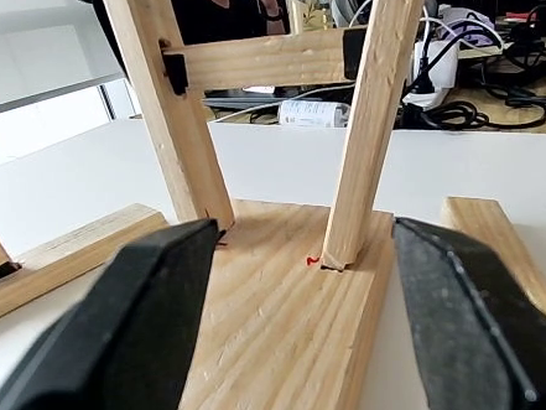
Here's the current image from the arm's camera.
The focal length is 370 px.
Can you tell how far the standing legs at column 373, row 72 is from the camera?
Options: 9.8 cm | 16.3 cm
16.3 cm
Depth to point column 424, row 234, please.
Options: 16.7 cm | 3.8 cm | 1.8 cm | 8.0 cm
8.0 cm
how far point column 385, row 237 from the standing legs at column 373, row 72
Options: 10.2 cm | 7.1 cm
10.2 cm
From point column 271, row 354, how far is point column 424, row 234?
Options: 10.7 cm | 44.7 cm | 21.8 cm
10.7 cm
How far does point column 385, row 237 lie from the point of view of this shot?
Options: 22.4 cm | 11.9 cm
22.4 cm
